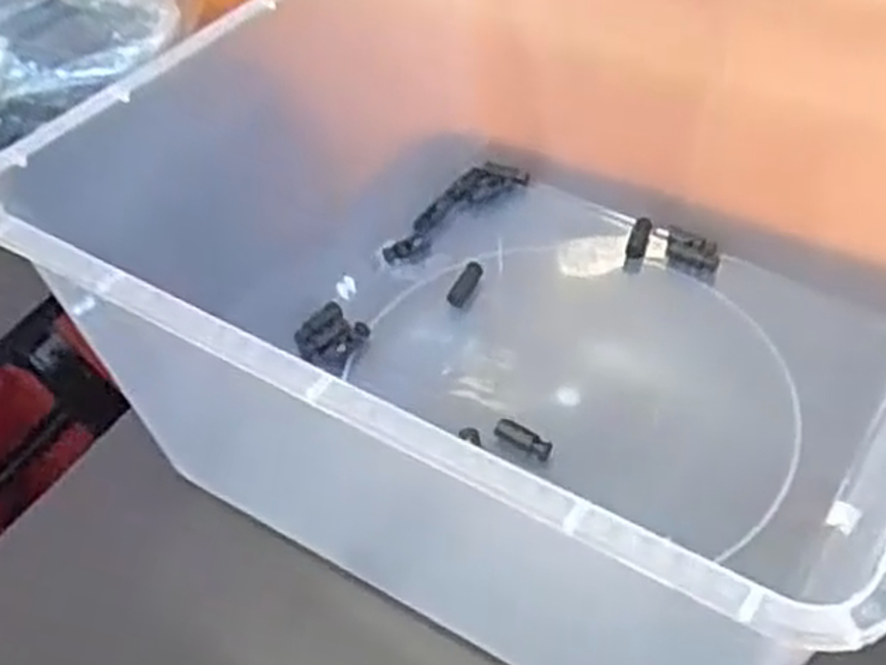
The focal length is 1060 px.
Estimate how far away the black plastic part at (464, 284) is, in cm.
50.7
